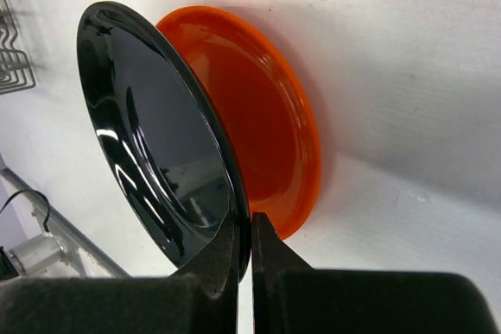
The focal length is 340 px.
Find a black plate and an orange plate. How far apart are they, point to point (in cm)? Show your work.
Black plate: at (150, 138), depth ~ 21.1 cm
Orange plate: at (262, 129), depth ~ 19.0 cm
Gap in the image plane ~ 6.9 cm
Depth gap = 21.1 - 19.0 = 2.1 cm
Straight-line distance = sqrt(gap in the image plane**2 + depth gap**2) = sqrt(6.9**2 + 2.1**2) = 7.2 cm
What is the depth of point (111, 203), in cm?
41.7
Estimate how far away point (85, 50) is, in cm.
19.0
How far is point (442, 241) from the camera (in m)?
0.154
